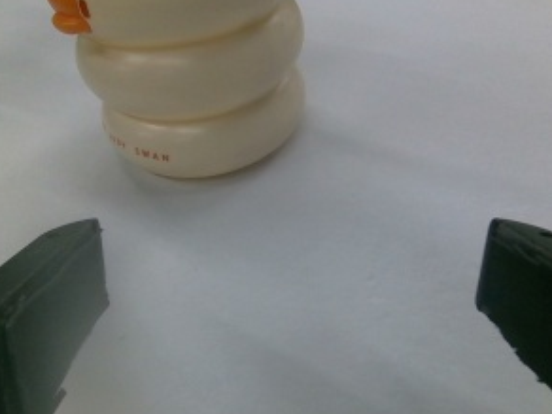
- Find the depth of the cup at <195, 86>. Answer in a sentence.
- That's 0.15 meters.
- how far apart point <261, 224> and point <335, 295>
Answer in a sentence.
- They're about 0.04 meters apart.
- Please compute the straight-line distance between the cup at <195, 86> and point <460, 208>. Tell me briefly.
- About 0.12 meters apart.
- Which one is closer up, point <82, 241> or point <178, 176>? Tell me briefly.
- Looks like point <82, 241>.
- How far is point <261, 224> from me, looking through this camera? Answer in a sentence.
- The depth is 0.17 meters.
